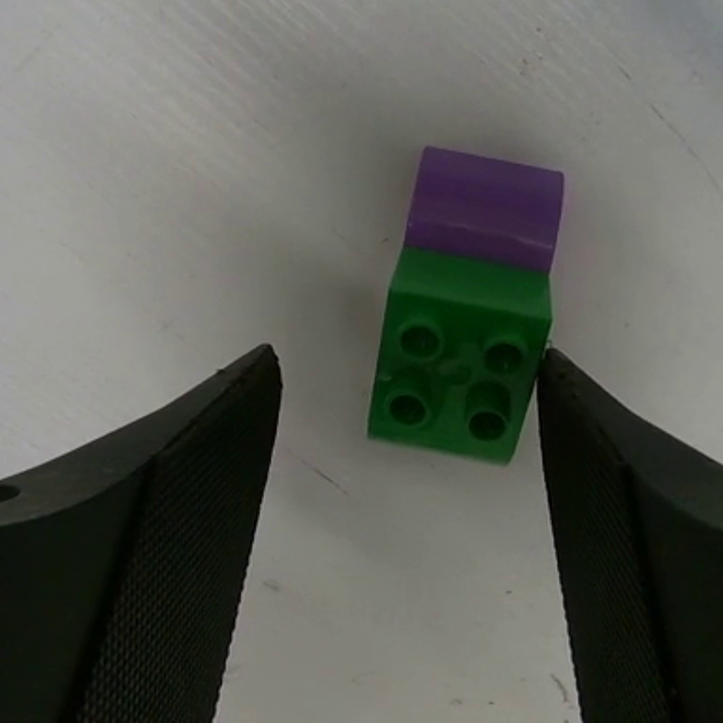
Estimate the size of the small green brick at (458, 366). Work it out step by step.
Real size: about 4.0 cm
Edge pixels: (442, 449), (479, 261)
Apparent size = sqrt((479 - 442)^2 + (449 - 261)^2) = 192 px
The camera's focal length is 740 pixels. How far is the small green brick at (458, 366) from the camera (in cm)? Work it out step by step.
Depth = focal length * real size / apparent size = 740 * 4.0 / 192 = 15.4 cm
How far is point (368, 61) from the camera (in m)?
0.157
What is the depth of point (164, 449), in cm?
9.3
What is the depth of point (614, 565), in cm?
8.7
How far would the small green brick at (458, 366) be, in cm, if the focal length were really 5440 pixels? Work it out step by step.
Depth = focal length * real size / apparent size = 5440 * 4.0 / 192 = 113.3 cm
